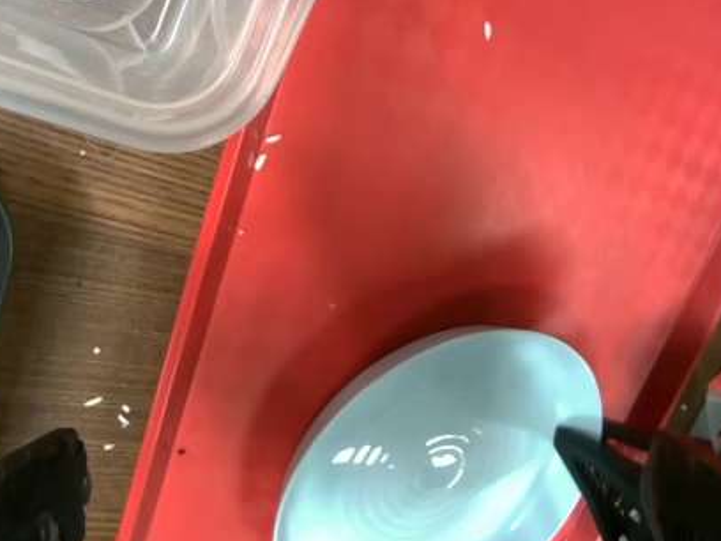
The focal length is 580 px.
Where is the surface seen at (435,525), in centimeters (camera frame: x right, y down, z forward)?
(4.0, 13.6, 30.8)

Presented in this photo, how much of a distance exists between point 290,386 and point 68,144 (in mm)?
129

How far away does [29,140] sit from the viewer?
0.587ft

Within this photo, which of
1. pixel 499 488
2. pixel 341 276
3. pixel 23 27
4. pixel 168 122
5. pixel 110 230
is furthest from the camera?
pixel 499 488

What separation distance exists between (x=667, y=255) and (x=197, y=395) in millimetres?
255

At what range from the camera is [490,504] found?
0.313 meters

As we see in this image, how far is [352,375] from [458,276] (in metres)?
0.066

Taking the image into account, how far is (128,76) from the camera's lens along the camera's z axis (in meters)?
0.179

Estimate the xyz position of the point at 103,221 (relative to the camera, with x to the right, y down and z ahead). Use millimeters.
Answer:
(-88, -17, 197)

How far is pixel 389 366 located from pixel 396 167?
88 millimetres

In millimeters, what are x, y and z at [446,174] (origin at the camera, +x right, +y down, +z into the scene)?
(36, -40, 239)

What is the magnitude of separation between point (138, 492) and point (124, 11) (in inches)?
7.28

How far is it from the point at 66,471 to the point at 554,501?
31.5cm

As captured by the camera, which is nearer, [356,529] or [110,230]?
[110,230]

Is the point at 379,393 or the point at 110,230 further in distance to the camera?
the point at 379,393

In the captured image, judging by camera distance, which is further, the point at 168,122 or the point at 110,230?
the point at 110,230

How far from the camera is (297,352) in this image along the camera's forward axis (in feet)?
0.801

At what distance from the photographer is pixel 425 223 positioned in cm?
24.4

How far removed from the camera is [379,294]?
249 mm

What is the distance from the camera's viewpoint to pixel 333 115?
210 millimetres

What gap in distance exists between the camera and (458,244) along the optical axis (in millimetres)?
255

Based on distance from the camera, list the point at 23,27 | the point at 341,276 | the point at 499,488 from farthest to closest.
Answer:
the point at 499,488
the point at 341,276
the point at 23,27

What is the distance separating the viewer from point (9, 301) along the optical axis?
19.4cm
